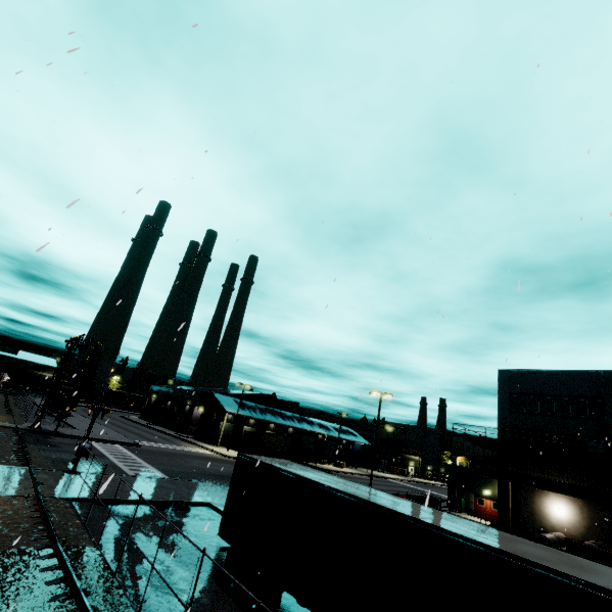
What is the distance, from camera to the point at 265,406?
6310 centimetres

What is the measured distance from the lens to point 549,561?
5.95 meters

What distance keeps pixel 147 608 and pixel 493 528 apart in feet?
29.7

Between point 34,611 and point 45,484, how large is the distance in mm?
10724

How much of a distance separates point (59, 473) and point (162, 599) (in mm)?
13142

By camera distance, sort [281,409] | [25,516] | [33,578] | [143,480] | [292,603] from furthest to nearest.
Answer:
[281,409] > [143,480] > [25,516] > [292,603] > [33,578]

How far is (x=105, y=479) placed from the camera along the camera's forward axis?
59.9ft

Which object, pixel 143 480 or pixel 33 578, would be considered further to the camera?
pixel 143 480

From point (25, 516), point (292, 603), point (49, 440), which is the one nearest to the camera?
point (292, 603)

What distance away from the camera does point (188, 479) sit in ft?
75.0

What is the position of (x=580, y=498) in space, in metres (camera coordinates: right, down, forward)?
(21.23, 15.05, 25.39)

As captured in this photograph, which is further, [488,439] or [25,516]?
[488,439]

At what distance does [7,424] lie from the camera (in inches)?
1137

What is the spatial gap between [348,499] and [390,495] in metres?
2.56

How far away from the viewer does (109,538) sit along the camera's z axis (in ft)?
37.4

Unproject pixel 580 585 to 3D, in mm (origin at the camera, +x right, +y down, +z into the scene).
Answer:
(4292, 4417, 5095)

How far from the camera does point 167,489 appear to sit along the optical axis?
19.0m

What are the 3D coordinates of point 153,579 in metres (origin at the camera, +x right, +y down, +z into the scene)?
(-4.64, 8.38, 9.60)

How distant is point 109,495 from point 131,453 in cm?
1636

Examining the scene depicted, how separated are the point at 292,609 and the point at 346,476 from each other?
149ft

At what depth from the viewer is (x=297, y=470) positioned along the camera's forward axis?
1134 centimetres

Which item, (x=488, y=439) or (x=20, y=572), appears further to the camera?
(x=488, y=439)

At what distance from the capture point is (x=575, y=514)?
1029 inches
